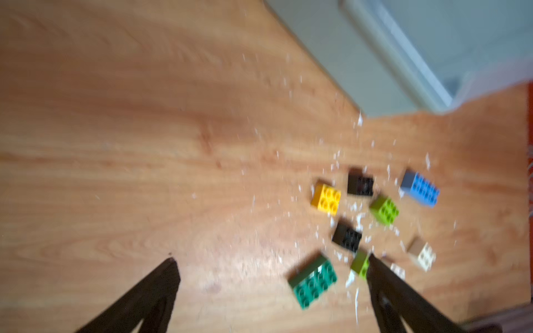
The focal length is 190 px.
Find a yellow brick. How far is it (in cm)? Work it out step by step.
Position in the image: (326, 198)
Edges: (314, 194), (338, 203)
Size in the image = √((338 − 314)² + (203 − 194)²) = 26 px
Real size ≈ 3.7 cm
Depth = focal length × real size / size in the image = 190 × 3.7 / 26 = 27.0 cm
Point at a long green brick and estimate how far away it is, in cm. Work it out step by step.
Position in the image: (313, 280)
Edges: (295, 296), (332, 266)
Size in the image = √((332 − 295)² + (296 − 266)²) = 48 px
Real size ≈ 6.4 cm
Depth = focal length × real size / size in the image = 190 × 6.4 / 48 = 25.3 cm
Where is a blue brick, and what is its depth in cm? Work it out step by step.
Position in the image: (422, 191)
Edges: (403, 177), (436, 200)
Size in the image = √((436 − 403)² + (200 − 177)²) = 40 px
Real size ≈ 7.0 cm
Depth = focal length × real size / size in the image = 190 × 7.0 / 40 = 33.2 cm
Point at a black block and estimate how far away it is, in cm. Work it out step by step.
Position in the image: (359, 184)
Edges: (348, 184), (372, 186)
Size in the image = √((372 − 348)² + (186 − 184)²) = 24 px
Real size ≈ 3.7 cm
Depth = focal length × real size / size in the image = 190 × 3.7 / 24 = 29.3 cm
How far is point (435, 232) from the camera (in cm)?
36.7
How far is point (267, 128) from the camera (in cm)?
26.4
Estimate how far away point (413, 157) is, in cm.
35.6
